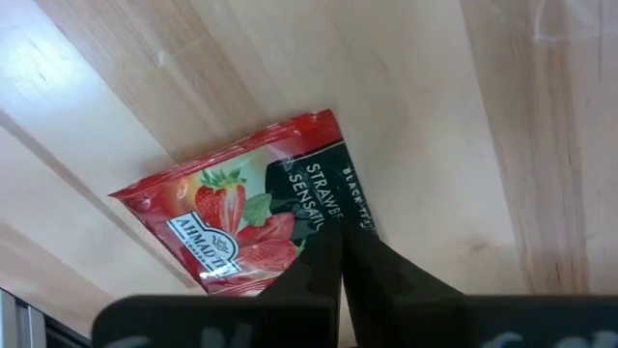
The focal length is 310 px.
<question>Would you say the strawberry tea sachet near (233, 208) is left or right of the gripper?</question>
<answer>Left.</answer>
